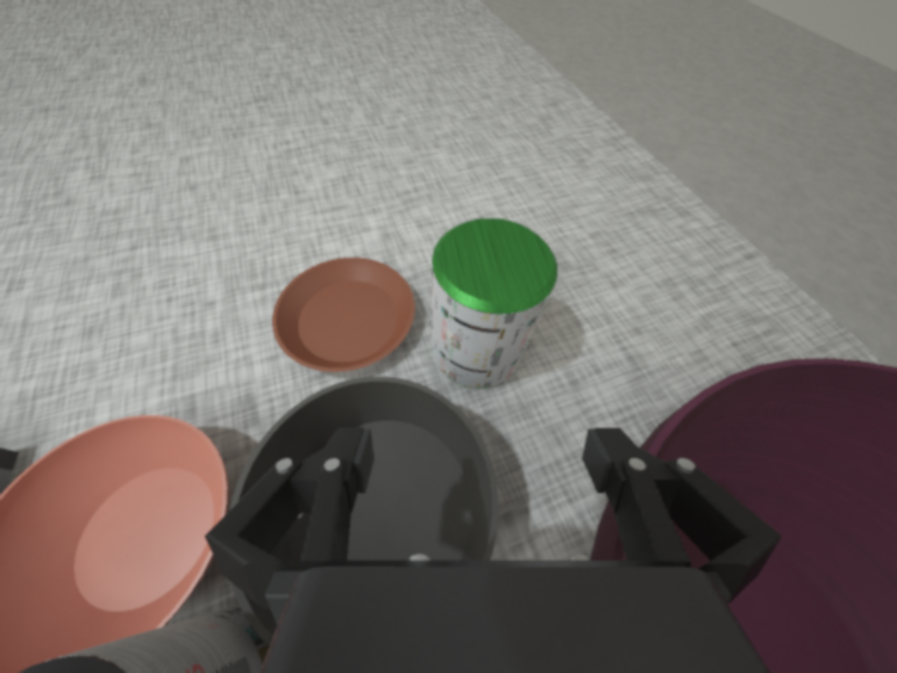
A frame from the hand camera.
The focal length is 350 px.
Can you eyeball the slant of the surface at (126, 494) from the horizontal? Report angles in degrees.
1
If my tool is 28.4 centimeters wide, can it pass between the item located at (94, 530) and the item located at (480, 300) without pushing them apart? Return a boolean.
False
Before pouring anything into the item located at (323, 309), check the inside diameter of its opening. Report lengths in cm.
10.8
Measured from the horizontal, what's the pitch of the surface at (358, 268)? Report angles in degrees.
50
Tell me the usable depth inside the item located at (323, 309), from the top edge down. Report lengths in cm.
1.5
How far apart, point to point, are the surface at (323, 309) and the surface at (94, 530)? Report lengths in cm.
20.1
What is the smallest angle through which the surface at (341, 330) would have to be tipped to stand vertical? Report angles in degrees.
90
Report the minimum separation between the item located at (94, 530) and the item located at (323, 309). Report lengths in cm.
7.2
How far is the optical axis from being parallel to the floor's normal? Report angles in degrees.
31
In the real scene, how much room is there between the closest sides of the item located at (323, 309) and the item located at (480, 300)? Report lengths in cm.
1.8
